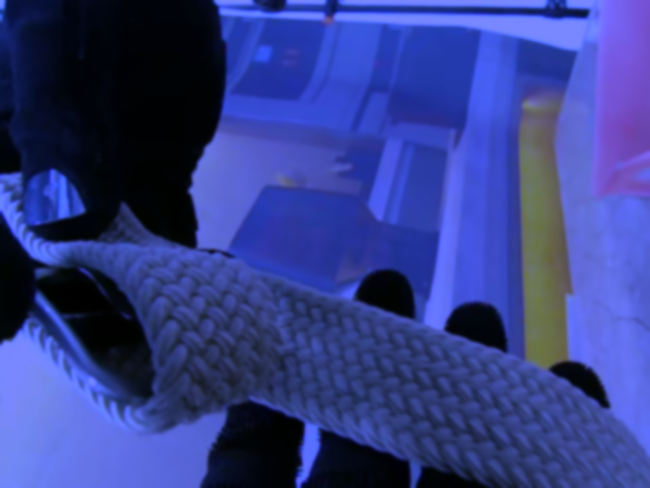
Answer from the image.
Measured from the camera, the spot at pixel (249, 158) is 746 millimeters away.
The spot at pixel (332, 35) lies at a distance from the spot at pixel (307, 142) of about 349 millimeters.
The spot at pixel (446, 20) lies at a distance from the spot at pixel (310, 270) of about 675 millimeters.
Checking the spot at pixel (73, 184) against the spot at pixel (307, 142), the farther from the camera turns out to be the spot at pixel (307, 142).
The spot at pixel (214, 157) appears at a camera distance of 746 millimeters.
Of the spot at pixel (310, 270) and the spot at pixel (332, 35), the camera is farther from the spot at pixel (332, 35).
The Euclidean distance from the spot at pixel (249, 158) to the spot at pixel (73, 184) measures 640 millimeters.
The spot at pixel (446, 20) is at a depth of 994 millimeters.
